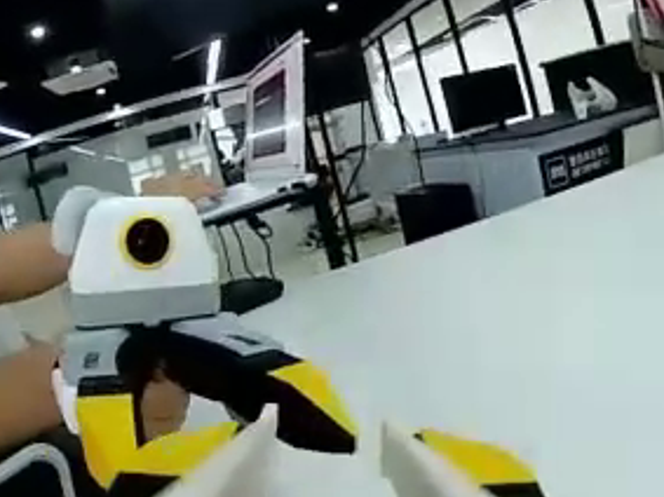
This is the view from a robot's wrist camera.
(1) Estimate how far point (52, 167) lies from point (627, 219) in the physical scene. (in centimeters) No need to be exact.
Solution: Point (52, 167) lies at a distance from point (627, 219) of about 552cm.
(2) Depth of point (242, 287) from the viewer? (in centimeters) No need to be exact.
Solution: The distance between the lens and point (242, 287) is 63cm.
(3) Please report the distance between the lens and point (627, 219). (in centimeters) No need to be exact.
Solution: Point (627, 219) sits 55cm from the camera.
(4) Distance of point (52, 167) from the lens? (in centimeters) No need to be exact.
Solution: The scene depth at point (52, 167) is 478cm.
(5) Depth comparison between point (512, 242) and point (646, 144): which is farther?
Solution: Given point (512, 242) and point (646, 144), the farther one from the lens is point (646, 144).
